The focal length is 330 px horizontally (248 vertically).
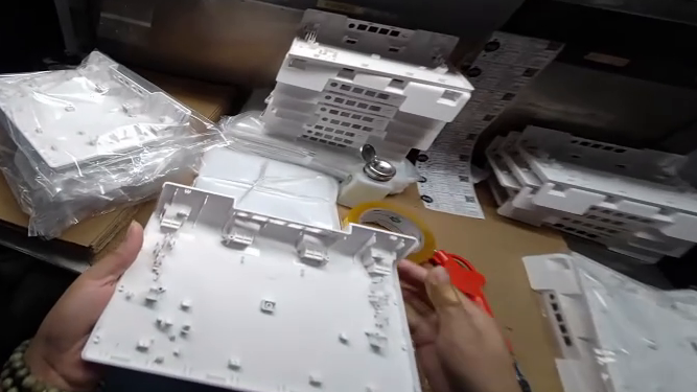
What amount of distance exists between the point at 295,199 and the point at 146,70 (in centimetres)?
54.1

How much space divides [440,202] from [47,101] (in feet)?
2.048

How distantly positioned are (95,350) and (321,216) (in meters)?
0.340

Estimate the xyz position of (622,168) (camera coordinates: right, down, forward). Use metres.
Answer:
(0.420, -0.074, 0.726)

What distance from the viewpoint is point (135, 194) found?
1.092 ft

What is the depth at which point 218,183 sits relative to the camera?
460 millimetres

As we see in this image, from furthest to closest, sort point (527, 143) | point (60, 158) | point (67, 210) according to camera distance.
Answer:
point (527, 143), point (67, 210), point (60, 158)

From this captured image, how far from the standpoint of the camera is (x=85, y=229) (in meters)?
0.311

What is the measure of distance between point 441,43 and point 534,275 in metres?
0.443

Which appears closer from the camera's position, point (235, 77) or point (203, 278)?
point (203, 278)

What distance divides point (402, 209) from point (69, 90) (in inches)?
19.49

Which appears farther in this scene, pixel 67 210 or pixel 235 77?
pixel 235 77

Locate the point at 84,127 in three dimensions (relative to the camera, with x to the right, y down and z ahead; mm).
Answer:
(-269, -88, 268)

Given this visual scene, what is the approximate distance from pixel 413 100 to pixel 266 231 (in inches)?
11.12

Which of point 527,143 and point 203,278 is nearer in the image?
point 203,278

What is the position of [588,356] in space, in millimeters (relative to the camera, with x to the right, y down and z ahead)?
(229, 211, 505)

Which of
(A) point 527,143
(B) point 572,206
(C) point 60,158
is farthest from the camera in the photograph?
(A) point 527,143

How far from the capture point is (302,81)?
40.3cm

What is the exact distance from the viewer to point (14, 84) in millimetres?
260

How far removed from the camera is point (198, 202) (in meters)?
0.259

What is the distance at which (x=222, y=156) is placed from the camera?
511mm

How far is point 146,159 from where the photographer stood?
0.281 meters

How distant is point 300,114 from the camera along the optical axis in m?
0.474
